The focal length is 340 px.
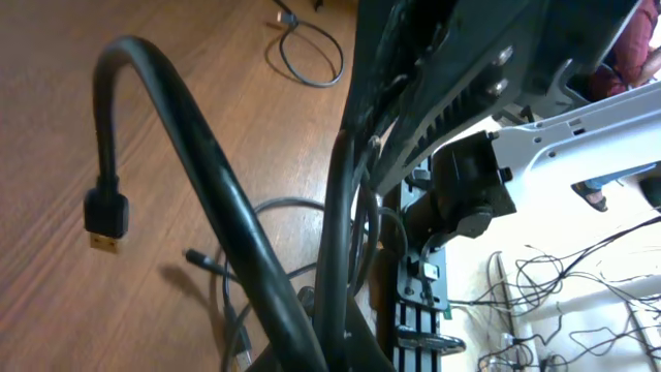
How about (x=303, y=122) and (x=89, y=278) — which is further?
(x=303, y=122)

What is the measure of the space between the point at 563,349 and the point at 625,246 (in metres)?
1.09

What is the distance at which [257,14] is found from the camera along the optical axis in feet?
1.90

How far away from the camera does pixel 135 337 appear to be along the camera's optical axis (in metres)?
0.28

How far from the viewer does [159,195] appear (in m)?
0.35

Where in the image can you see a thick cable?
[196,155]

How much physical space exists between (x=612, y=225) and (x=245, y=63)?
9.121ft

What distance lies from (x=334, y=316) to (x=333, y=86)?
52.3 centimetres

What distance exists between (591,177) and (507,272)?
1595mm

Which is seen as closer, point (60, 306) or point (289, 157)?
point (60, 306)

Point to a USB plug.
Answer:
(106,219)

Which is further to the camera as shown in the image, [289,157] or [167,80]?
[289,157]

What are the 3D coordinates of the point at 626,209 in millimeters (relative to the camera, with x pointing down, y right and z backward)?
(166, 2201, -2472)

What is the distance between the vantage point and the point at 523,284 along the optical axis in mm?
1615

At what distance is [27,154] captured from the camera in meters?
0.32

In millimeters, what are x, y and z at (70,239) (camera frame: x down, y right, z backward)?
(47, -235, -300)

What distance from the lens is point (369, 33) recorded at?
117mm

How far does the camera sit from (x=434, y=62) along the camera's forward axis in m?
0.11

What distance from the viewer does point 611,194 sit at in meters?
2.50
